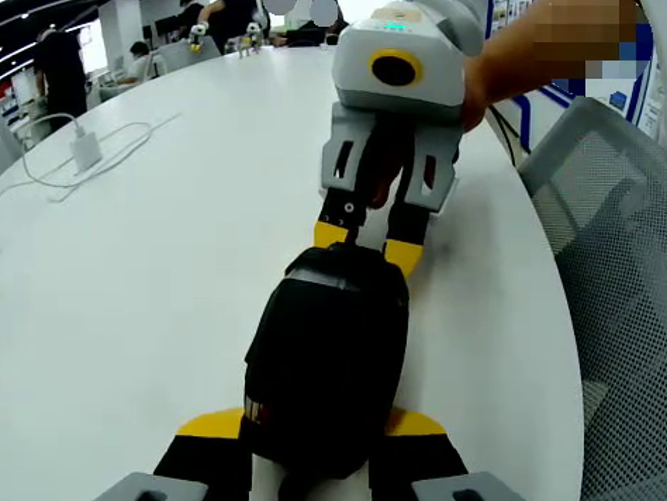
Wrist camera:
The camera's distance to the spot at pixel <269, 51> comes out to 1229 millimetres.
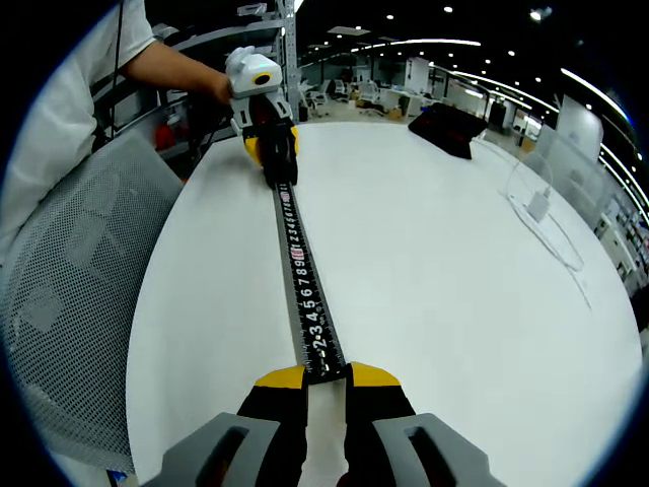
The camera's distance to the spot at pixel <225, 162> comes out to 349 millimetres.
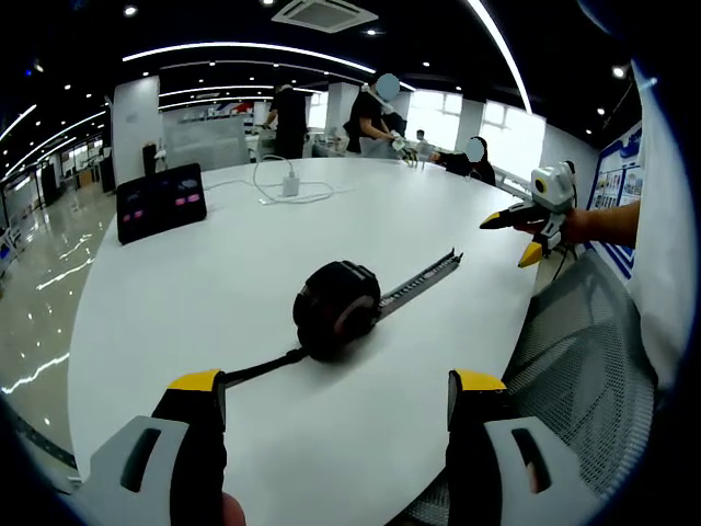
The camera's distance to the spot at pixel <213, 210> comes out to 491 millimetres.
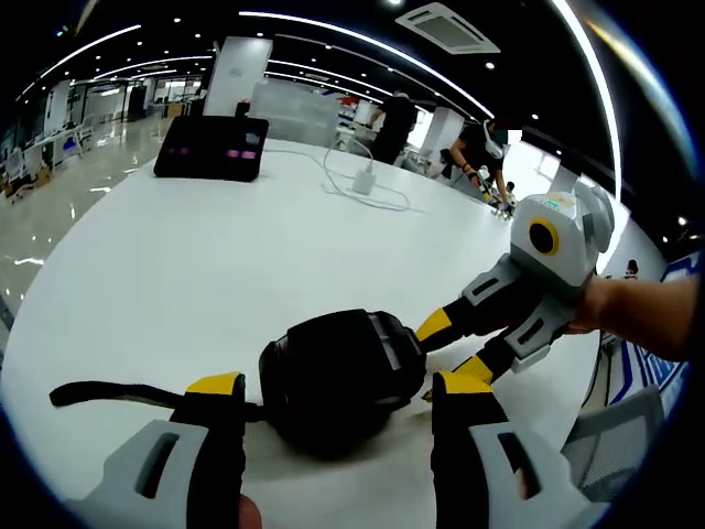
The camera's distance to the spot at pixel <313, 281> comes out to 241 millimetres.
